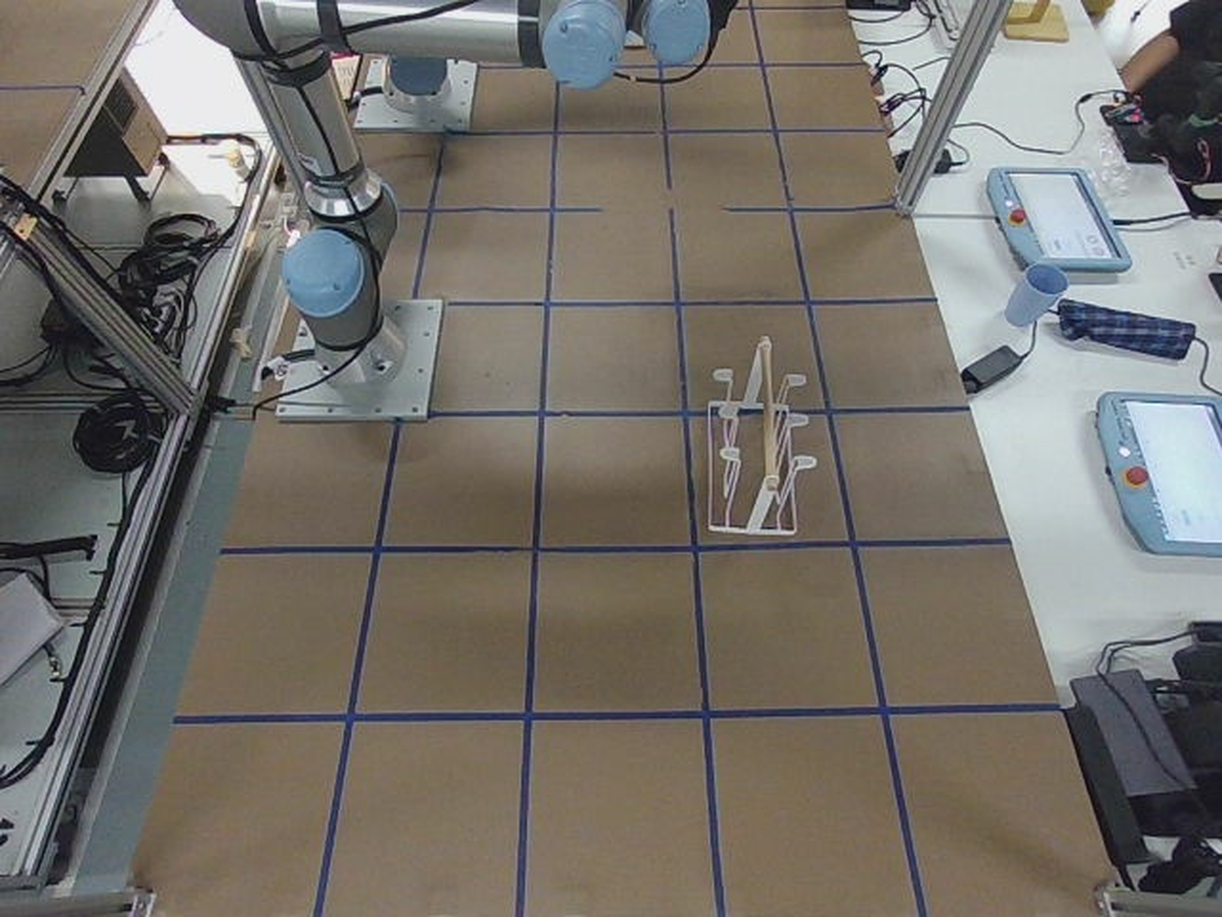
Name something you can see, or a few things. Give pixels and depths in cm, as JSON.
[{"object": "white wire cup rack", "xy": [751, 438], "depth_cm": 114.3}, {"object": "blue cup on desk", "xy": [1041, 283], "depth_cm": 131.5}, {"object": "black power adapter", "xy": [974, 377], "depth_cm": 127.4}, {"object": "blue checkered pouch", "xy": [1077, 319], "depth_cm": 133.0}, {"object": "aluminium frame post", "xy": [965, 83], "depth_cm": 115.5}]
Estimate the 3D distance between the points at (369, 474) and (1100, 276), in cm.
145.4
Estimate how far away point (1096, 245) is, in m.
1.419
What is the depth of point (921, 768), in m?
0.909
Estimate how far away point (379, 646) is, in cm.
99.3
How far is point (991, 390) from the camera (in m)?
1.292
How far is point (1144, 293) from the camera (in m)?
1.400
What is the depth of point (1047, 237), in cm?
143.9
